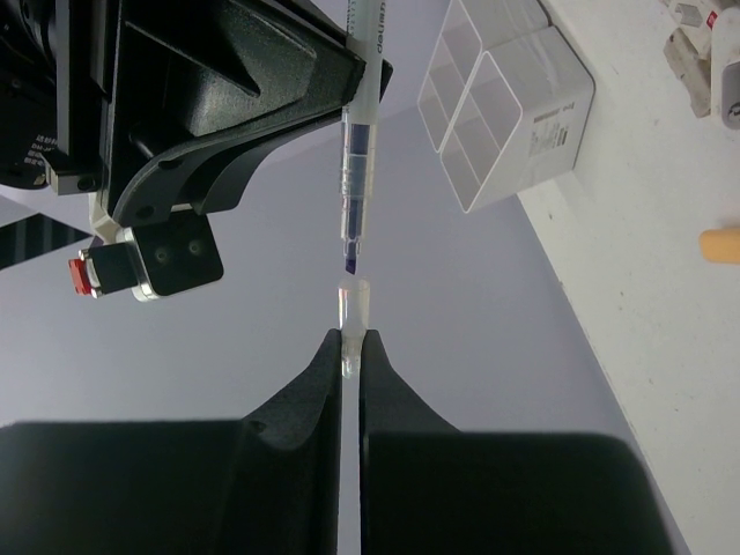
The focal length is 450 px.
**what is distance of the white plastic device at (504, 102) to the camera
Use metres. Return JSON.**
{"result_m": 0.475}

